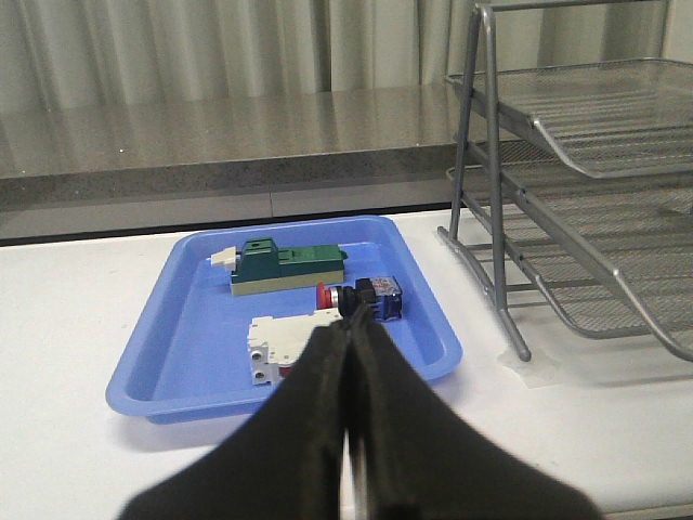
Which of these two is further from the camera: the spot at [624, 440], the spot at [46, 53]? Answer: spot at [46, 53]
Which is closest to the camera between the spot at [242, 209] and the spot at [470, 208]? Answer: spot at [470, 208]
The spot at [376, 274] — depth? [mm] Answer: 578
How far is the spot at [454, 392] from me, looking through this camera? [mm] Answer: 399
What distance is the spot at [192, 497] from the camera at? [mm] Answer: 61
